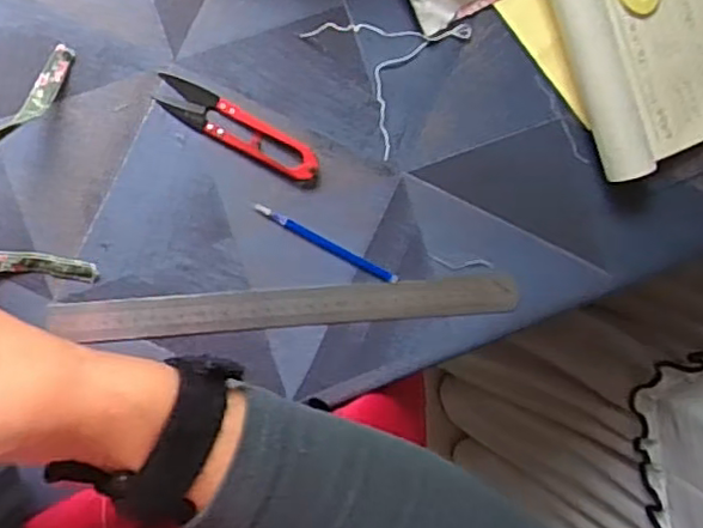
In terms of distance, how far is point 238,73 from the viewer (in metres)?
0.489

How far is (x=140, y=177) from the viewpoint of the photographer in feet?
1.581

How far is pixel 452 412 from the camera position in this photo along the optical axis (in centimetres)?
132.9

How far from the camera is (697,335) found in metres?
0.936

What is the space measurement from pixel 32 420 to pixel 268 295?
10.55 inches

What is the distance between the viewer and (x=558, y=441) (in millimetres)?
1067

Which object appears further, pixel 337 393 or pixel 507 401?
pixel 507 401

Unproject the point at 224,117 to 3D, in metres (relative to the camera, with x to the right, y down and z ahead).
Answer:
(-0.086, -0.098, 0.489)

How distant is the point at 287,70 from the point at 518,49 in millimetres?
167

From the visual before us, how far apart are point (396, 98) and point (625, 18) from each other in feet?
0.573

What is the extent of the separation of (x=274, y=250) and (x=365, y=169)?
0.085m

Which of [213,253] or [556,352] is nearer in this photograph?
[213,253]

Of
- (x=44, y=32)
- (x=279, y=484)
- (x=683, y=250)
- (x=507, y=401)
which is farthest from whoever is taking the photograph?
(x=507, y=401)

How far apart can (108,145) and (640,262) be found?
39.4 centimetres

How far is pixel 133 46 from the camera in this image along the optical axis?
47.1cm

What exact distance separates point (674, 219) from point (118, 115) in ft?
1.335

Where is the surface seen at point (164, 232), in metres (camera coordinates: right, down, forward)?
(-0.125, -0.021, 0.490)

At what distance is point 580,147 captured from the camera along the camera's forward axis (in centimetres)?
55.1

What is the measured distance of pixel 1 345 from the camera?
0.258 metres

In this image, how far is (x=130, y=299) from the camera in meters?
0.492

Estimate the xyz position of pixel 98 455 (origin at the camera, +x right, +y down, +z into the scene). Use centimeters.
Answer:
(-9.4, 7.0, 27.8)

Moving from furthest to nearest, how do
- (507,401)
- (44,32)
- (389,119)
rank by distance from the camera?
1. (507,401)
2. (389,119)
3. (44,32)
